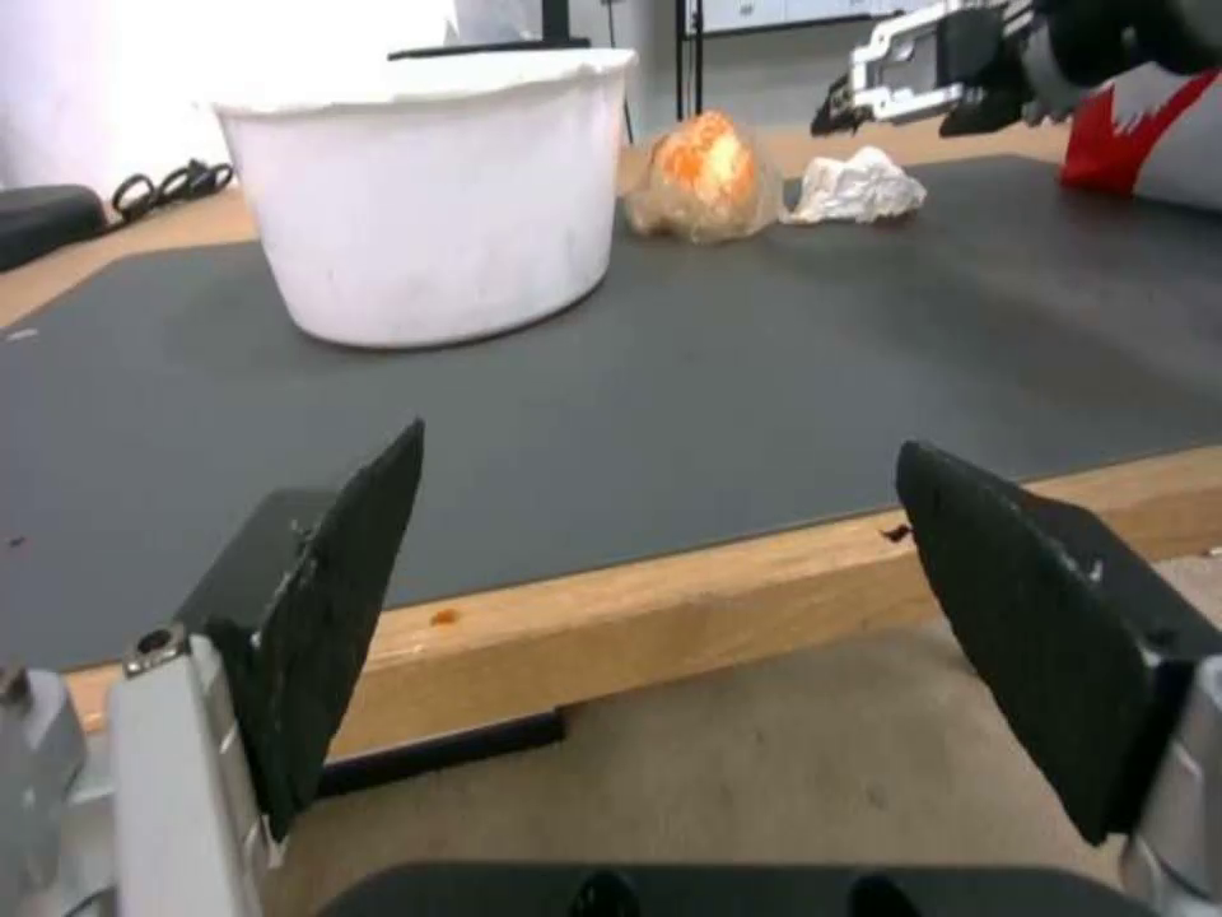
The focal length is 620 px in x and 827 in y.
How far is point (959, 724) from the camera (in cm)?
107.1
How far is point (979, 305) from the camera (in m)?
0.309
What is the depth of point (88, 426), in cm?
26.0
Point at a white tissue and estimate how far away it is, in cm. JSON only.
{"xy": [863, 189], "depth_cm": 42.2}
